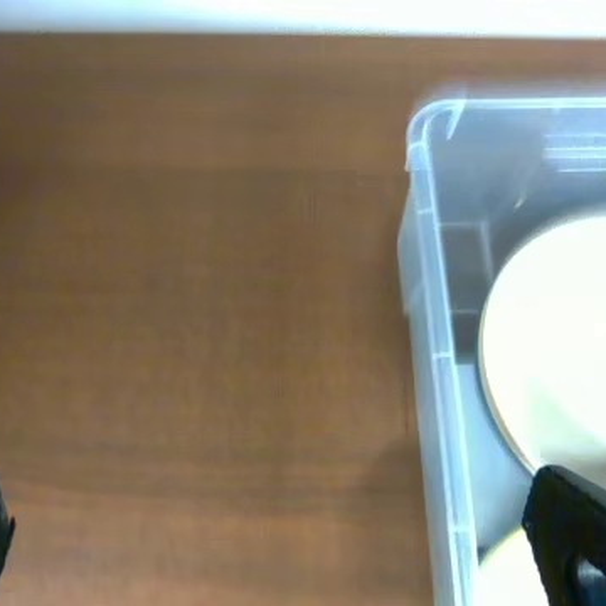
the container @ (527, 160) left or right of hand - right
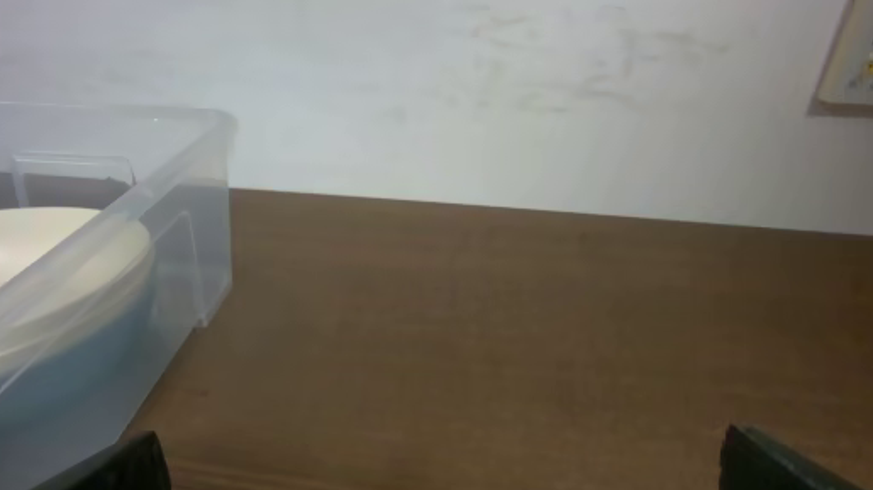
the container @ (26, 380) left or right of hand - left
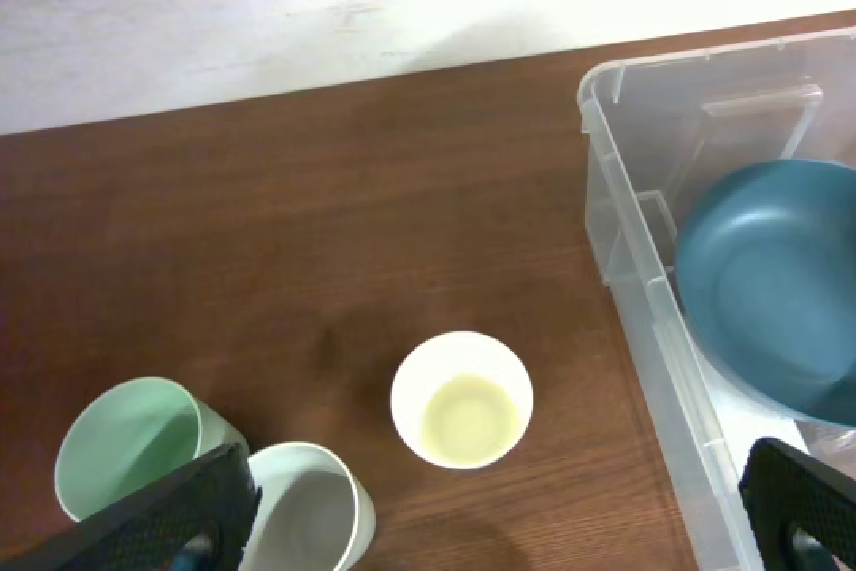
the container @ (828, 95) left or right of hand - right
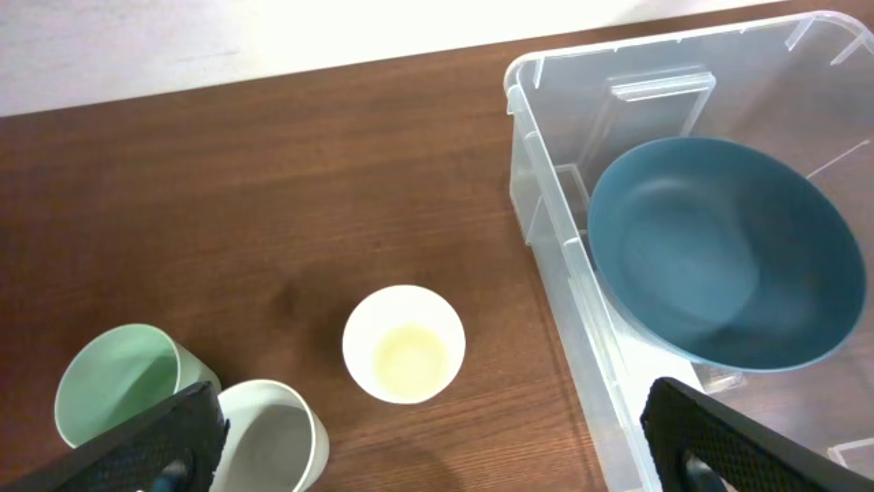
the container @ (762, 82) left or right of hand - right
